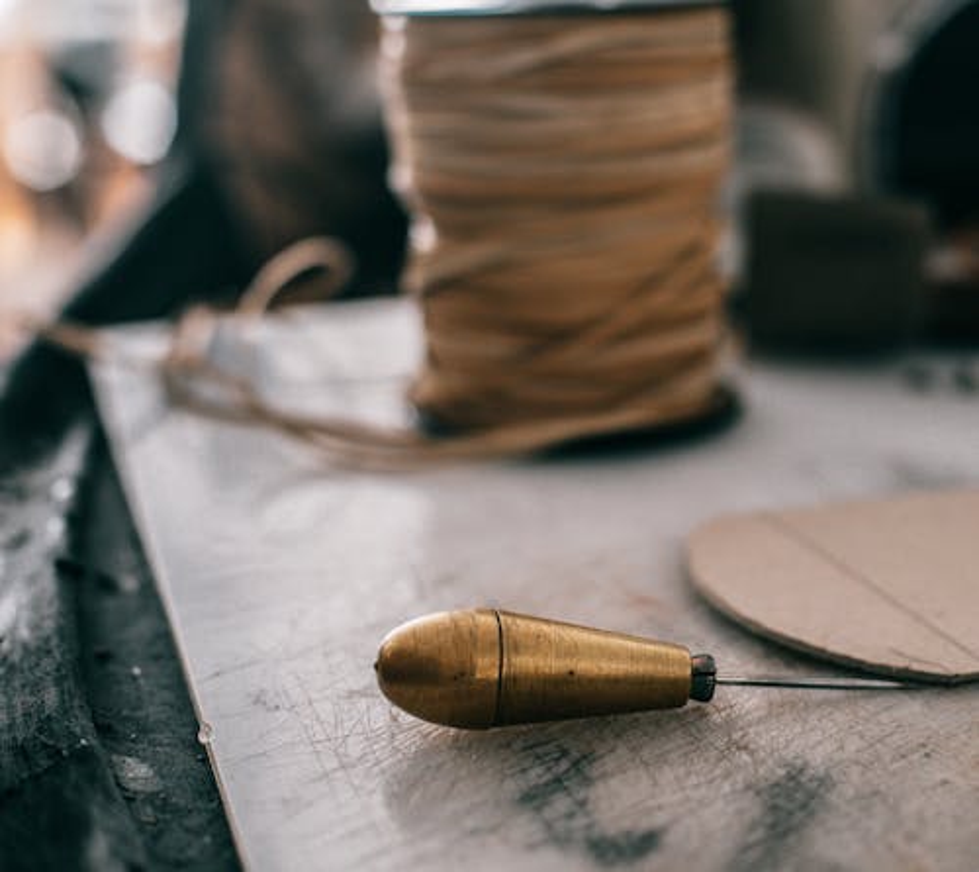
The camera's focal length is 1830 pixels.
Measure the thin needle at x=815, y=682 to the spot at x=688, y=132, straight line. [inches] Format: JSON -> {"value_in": 8.5}
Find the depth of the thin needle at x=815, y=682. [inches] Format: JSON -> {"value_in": 17.8}
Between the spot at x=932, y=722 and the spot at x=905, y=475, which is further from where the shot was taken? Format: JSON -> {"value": "spot at x=905, y=475"}
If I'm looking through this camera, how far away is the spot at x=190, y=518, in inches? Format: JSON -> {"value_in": 22.7}
